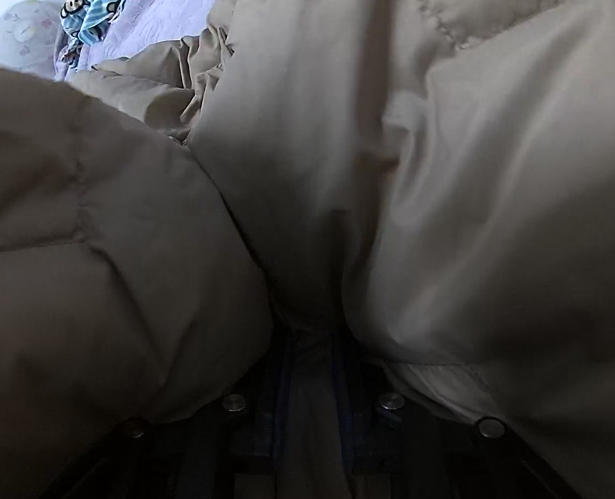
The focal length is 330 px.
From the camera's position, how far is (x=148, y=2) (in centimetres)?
30.9

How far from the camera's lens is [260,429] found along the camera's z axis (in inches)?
2.62

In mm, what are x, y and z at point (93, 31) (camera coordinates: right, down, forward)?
(-383, -395, 407)

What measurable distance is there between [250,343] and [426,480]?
0.066 meters

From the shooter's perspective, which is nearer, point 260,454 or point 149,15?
point 260,454

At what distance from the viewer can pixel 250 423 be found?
6.9 cm

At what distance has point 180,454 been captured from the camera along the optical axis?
57mm

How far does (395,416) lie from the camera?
0.067 m

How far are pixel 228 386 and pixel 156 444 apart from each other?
1.29 inches

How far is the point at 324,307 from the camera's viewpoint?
11.4 cm

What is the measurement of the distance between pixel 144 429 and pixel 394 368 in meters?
0.073

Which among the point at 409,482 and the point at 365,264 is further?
the point at 365,264

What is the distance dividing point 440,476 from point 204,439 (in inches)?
1.92

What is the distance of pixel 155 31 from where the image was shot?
0.286m

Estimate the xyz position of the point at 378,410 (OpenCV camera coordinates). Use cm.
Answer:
(1.7, 3.8, 7.1)

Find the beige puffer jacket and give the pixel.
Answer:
(507,158)

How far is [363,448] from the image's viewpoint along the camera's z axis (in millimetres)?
61

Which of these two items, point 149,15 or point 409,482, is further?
point 149,15
